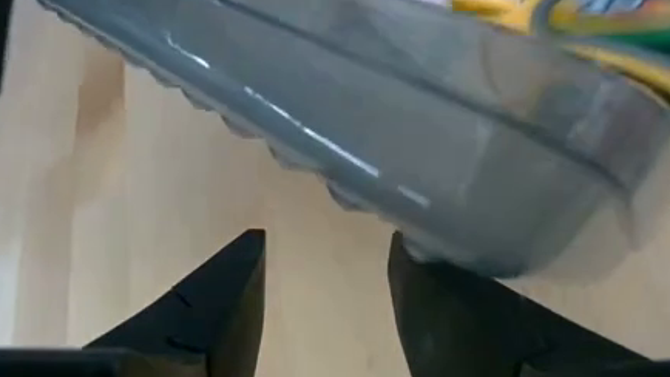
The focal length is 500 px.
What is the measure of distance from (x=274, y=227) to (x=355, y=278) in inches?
2.02

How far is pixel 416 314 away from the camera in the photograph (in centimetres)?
9.2

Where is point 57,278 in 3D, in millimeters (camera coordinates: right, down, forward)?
(-178, 58, 305)

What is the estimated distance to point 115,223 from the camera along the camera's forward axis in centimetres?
30.0

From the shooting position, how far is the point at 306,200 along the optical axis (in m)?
0.253

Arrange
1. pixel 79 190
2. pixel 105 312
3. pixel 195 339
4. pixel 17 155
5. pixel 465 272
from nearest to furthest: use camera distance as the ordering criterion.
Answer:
1. pixel 195 339
2. pixel 465 272
3. pixel 105 312
4. pixel 79 190
5. pixel 17 155

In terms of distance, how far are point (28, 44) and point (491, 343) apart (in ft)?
1.687

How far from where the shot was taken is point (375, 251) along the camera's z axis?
231 mm

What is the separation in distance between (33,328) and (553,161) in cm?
32.6

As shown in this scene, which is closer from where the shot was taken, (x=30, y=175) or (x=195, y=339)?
(x=195, y=339)

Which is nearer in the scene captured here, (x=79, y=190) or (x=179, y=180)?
(x=179, y=180)

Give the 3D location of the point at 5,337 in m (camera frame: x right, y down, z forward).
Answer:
(-0.213, 0.097, 0.303)

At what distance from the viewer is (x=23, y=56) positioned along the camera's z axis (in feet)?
1.430

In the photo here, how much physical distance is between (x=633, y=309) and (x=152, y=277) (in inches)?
8.77

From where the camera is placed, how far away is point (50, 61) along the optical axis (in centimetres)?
41.3

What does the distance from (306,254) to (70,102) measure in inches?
10.17

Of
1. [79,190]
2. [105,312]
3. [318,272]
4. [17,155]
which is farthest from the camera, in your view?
[17,155]

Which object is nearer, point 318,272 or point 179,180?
point 318,272

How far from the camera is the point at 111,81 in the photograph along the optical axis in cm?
36.3

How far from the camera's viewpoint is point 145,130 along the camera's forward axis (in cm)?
32.4

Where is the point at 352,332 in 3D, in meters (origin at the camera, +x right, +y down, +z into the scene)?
(0.007, 0.062, 0.220)

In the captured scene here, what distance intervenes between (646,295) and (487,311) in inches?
5.79

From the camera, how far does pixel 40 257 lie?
318mm
